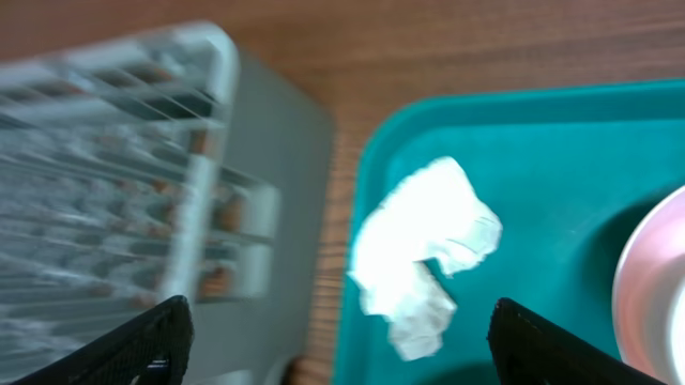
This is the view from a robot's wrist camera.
the spot at pixel x=635, y=318 camera distance ... 0.16 meters
the spot at pixel x=622, y=77 camera distance ... 0.19 meters
the spot at pixel x=108, y=167 camera distance ... 0.32 meters
the spot at pixel x=554, y=185 camera distance ... 0.19 meters
